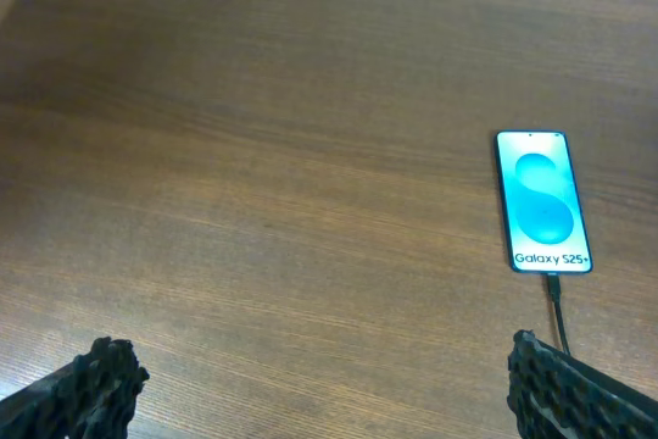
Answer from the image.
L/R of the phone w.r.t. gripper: right
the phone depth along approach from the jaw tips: 29.8 cm
